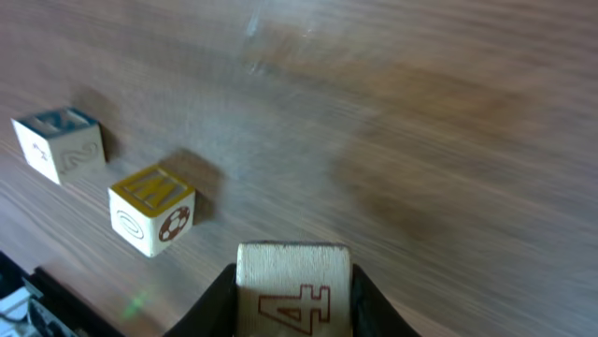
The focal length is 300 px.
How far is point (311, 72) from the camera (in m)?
0.103
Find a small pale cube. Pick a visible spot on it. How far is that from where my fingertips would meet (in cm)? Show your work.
Where the fingertips would meet: at (295, 279), depth ≈ 9.5 cm
Small pale cube: at (293, 274), depth ≈ 7.5 cm
Forward = object depth - fingertip depth = 7.5 - 9.5 = -2.0 cm
Right of the fingertips ≈ 0.0 cm
Down from the fingertips ≈ -0.8 cm
Straight-line distance = sqrt(forward^2 + right^2 + down^2) = sqrt((-2.0)^2 + 0.0^2 + (-0.8)^2) = 2.2 cm
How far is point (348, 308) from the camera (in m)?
0.074
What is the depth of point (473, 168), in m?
0.091
